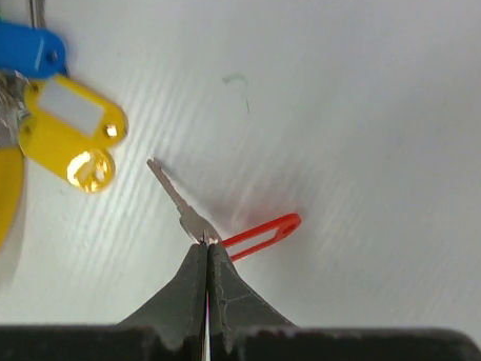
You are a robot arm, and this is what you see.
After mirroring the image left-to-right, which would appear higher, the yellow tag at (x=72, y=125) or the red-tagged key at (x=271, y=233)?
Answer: the yellow tag
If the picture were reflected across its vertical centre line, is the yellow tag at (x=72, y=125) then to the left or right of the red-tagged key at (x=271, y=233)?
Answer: right
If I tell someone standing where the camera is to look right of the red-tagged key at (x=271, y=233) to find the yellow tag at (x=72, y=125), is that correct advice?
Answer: no
